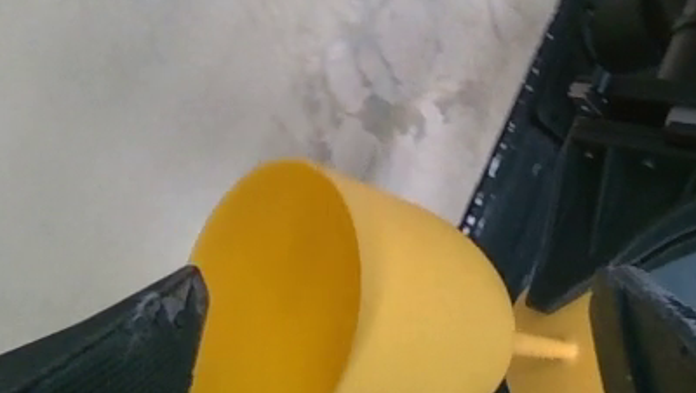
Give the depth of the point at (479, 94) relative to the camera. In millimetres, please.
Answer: Roughly 501 millimetres.
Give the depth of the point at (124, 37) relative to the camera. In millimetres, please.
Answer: Roughly 394 millimetres.
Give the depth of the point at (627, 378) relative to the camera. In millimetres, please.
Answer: Roughly 134 millimetres.
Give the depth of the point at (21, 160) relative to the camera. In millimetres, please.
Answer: Roughly 368 millimetres.
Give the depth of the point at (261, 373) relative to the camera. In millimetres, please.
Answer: Roughly 211 millimetres.
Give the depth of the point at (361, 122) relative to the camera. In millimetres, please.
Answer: Roughly 455 millimetres.
